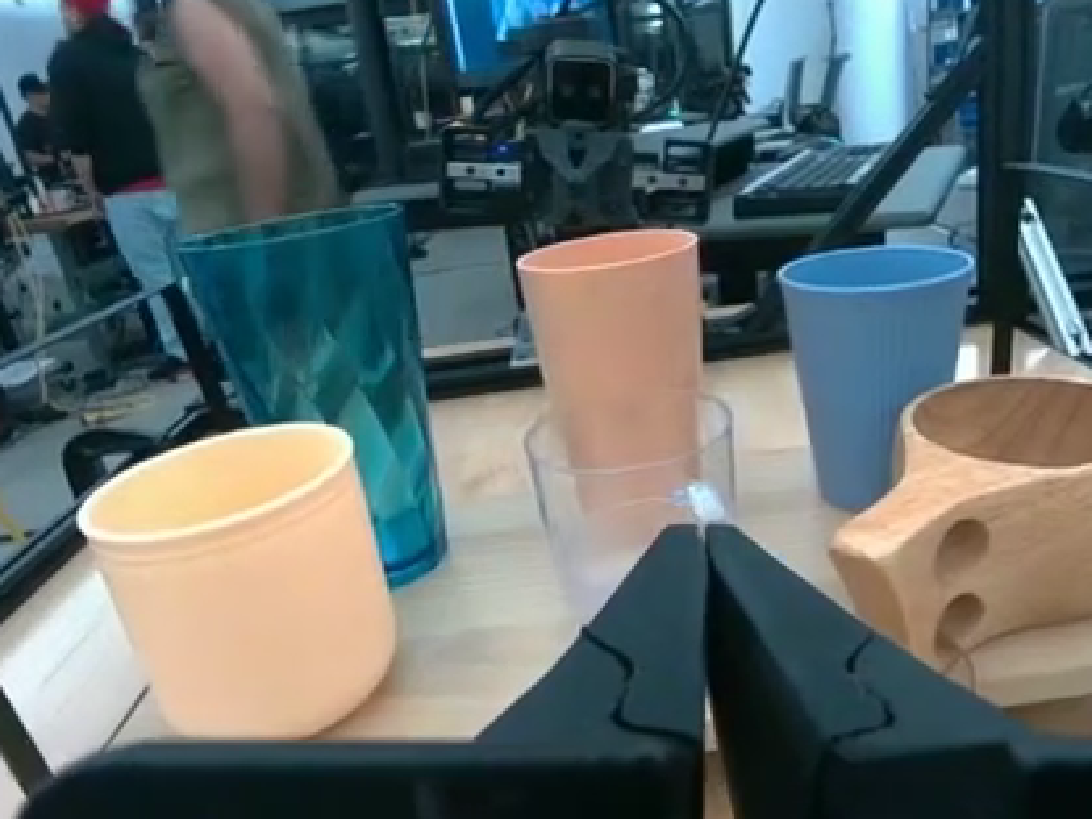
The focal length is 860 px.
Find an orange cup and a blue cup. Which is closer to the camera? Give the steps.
Orange cup: pixel (230, 530), depth ~ 25.0 cm
Blue cup: pixel (877, 298), depth ~ 33.5 cm
Comparison: 25.0 < 33.5
Closer: orange cup
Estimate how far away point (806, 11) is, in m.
4.141
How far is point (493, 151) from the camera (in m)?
0.570
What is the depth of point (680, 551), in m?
0.096
